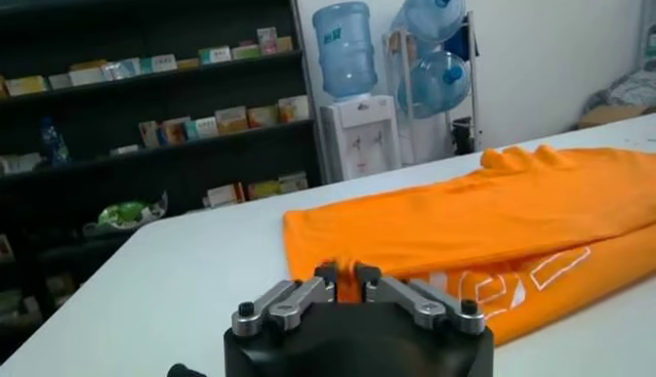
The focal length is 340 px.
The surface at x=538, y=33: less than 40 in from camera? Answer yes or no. no
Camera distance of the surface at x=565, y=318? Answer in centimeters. approx. 22.5 cm
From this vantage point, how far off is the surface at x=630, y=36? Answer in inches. approx. 80.0 in
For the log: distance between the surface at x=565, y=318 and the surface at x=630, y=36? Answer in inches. approx. 105.0 in
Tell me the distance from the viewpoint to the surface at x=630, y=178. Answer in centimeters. approx. 41.7 cm
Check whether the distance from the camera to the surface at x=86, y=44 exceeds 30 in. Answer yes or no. yes
